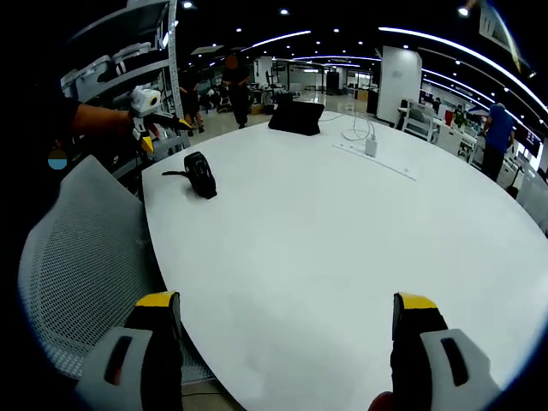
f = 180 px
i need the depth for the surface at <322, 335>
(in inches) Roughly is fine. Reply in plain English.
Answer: The surface at <322, 335> sits 7 inches from the camera.
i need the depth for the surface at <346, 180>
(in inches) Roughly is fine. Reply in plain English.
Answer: The surface at <346, 180> sits 16 inches from the camera.
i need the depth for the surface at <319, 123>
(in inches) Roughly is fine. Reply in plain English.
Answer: The surface at <319, 123> sits 33 inches from the camera.
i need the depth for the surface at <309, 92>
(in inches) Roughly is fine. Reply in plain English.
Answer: The surface at <309, 92> sits 194 inches from the camera.
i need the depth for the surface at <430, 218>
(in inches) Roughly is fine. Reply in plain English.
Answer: The surface at <430, 218> sits 12 inches from the camera.
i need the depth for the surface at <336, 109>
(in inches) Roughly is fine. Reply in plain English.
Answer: The surface at <336, 109> sits 169 inches from the camera.
